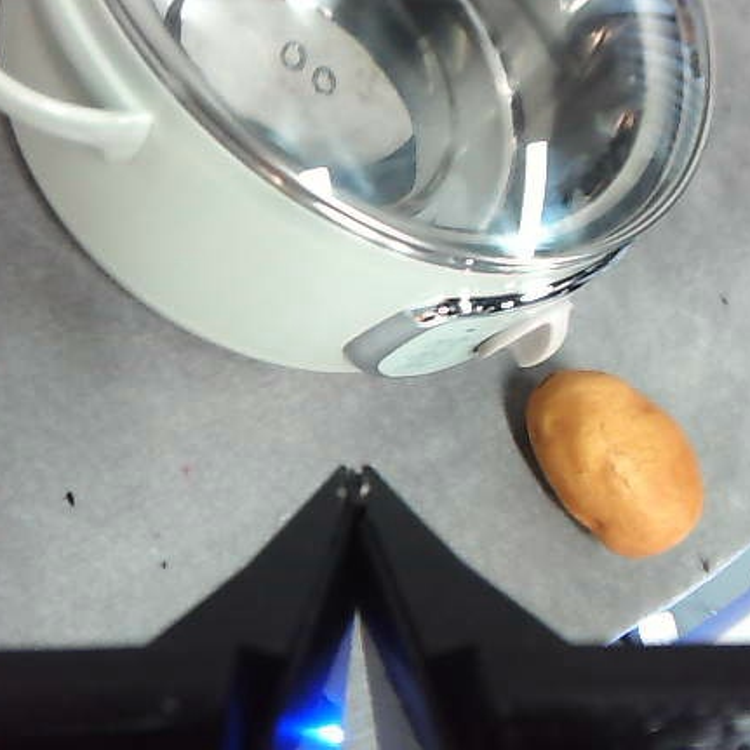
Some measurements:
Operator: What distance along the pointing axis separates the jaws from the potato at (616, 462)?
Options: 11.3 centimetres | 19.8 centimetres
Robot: 19.8 centimetres
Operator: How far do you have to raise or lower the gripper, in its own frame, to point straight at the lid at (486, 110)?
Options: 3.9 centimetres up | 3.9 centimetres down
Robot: 3.9 centimetres up
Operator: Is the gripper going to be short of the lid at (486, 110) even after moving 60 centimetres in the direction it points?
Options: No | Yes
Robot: No
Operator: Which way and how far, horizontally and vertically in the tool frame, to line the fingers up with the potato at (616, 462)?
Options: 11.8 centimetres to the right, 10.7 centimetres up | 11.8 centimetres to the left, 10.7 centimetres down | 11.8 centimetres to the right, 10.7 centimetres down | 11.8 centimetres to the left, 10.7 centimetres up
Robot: 11.8 centimetres to the right, 10.7 centimetres down
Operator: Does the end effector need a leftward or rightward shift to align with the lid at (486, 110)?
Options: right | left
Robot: right
